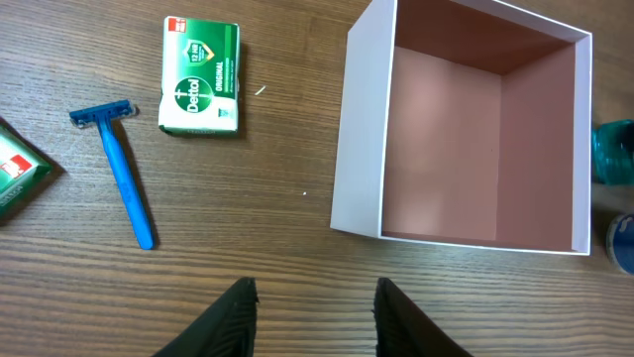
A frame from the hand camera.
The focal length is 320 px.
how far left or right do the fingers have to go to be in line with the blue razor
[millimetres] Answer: It comes to 159 millimetres left.
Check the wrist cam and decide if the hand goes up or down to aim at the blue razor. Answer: It has to go up to point at the blue razor.
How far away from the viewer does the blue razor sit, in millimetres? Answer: That's 235 millimetres.
